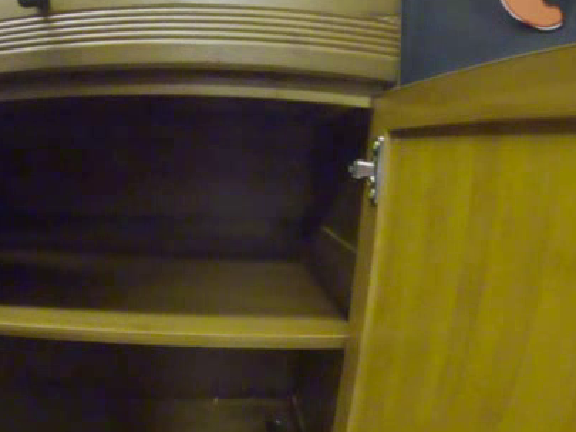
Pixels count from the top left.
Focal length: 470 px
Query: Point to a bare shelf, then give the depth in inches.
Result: (117, 320), 13.1 in
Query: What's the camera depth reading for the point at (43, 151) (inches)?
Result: 20.0
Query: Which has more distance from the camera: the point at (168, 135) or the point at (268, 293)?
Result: point at (168, 135)
